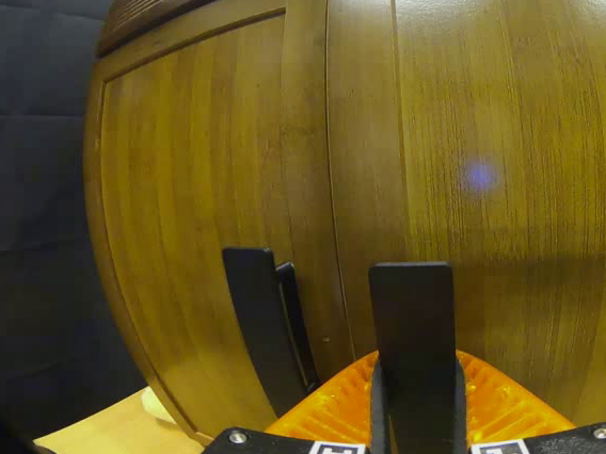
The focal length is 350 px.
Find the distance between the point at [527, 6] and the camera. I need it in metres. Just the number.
0.104
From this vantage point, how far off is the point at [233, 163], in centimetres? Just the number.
20.0
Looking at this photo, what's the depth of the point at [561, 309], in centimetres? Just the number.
12.6
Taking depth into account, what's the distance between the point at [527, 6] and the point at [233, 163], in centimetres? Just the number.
18.8
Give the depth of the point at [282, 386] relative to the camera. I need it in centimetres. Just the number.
17.6
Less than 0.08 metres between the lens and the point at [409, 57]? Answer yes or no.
no
